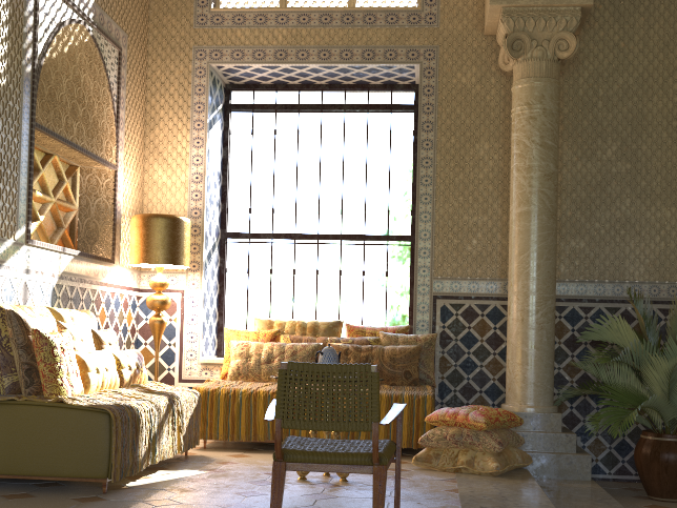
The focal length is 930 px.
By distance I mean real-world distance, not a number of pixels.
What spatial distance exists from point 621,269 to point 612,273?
133 millimetres

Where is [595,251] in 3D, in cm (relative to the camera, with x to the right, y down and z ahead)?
(330, -2, 1193)

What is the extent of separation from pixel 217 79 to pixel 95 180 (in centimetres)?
271

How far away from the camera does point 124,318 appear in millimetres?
11889

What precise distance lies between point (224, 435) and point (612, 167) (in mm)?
5950

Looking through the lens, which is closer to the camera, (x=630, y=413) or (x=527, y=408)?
(x=630, y=413)

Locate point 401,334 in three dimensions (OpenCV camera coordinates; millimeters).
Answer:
(790, 1024, 11702)

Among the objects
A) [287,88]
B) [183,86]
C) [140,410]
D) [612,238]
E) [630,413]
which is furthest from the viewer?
[287,88]

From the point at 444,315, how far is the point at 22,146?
5.65 metres

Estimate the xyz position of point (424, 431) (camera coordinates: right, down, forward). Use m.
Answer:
(0.99, 2.05, 10.62)

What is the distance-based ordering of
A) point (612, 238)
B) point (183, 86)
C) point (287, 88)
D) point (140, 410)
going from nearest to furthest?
1. point (140, 410)
2. point (612, 238)
3. point (183, 86)
4. point (287, 88)

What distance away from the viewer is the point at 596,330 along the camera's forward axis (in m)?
10.8

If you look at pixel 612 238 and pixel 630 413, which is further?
pixel 612 238

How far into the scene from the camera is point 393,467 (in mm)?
9747

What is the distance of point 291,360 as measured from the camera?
1139 centimetres

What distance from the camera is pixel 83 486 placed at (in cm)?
804

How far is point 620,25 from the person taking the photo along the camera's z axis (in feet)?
39.9

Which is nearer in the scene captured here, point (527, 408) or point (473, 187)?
point (527, 408)

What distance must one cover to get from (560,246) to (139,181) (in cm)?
558

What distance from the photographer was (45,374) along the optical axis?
309 inches

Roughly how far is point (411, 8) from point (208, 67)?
2.80 metres

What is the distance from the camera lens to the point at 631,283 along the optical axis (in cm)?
1183

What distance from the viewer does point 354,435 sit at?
10660mm
